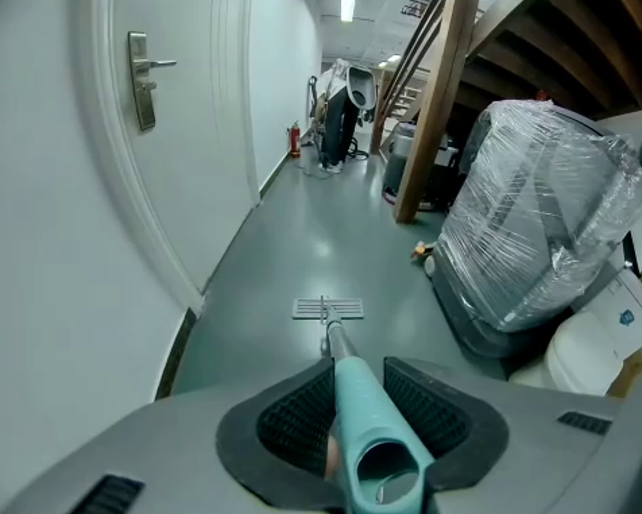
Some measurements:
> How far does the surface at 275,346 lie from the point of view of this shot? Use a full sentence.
The range from the camera to the surface at 275,346 is 1050 mm.
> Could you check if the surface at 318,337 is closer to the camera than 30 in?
no
